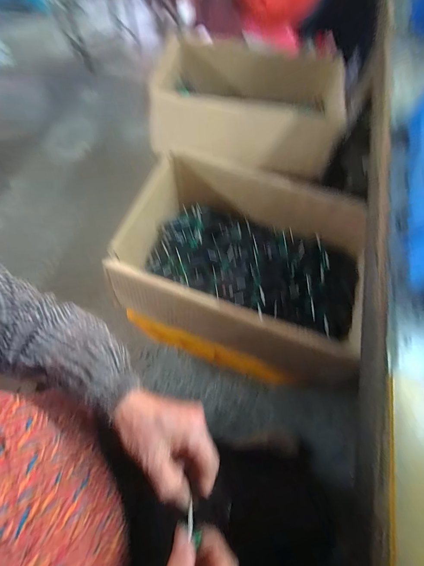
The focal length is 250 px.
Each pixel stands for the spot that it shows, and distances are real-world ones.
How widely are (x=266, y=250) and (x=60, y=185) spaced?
1131 mm

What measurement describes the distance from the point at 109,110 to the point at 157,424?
1.886 m

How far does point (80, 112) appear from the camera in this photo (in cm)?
160.2

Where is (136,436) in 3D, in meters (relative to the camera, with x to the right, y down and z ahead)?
(-0.071, 0.144, 0.237)

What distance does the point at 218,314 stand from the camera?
392 mm

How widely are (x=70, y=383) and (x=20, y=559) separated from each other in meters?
0.125

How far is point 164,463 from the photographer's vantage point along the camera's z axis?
23.1 centimetres

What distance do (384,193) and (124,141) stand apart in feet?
3.902

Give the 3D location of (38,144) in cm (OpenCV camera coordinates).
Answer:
(-84.2, -67.1, 122.4)

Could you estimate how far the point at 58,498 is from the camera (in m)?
0.206

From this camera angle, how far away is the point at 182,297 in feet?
1.281

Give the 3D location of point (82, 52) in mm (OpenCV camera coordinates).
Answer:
(-780, -1392, 1523)

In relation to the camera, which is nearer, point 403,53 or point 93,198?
point 403,53

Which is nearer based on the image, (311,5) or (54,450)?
(54,450)

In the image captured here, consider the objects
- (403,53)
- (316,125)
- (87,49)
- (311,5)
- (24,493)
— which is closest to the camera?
(24,493)

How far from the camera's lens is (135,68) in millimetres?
1480

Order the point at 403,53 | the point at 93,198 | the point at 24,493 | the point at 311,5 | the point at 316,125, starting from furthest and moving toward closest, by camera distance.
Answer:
1. the point at 93,198
2. the point at 311,5
3. the point at 316,125
4. the point at 403,53
5. the point at 24,493

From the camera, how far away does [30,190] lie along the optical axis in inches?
46.10

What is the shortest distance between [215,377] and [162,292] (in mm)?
516

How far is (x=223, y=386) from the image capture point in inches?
32.14

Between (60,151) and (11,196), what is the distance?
31.0cm

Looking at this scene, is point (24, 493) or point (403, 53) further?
point (403, 53)

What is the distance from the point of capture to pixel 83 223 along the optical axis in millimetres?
1158
